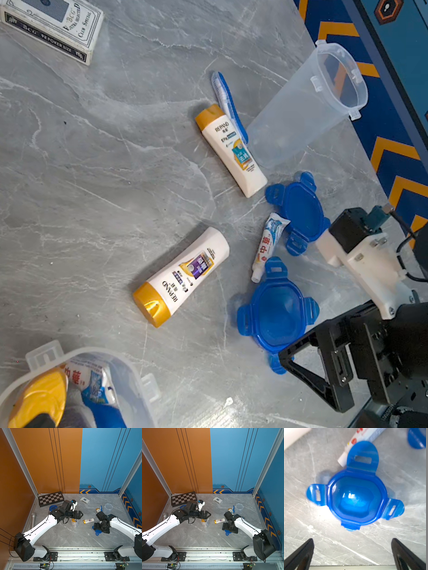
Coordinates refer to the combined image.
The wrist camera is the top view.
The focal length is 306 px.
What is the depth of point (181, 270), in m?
0.32
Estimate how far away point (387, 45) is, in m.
0.55
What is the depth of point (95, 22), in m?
0.35
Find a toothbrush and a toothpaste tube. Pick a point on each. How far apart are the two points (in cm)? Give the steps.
Toothbrush: pixel (226, 102), depth ≈ 42.4 cm
Toothpaste tube: pixel (270, 245), depth ≈ 39.8 cm
Gap in the image plane ≈ 19.4 cm
Depth gap = 42.4 - 39.8 = 2.6 cm
Total distance = sqrt(gap in the image plane^2 + depth gap^2) = sqrt(19.4^2 + 2.6^2) = 19.6 cm
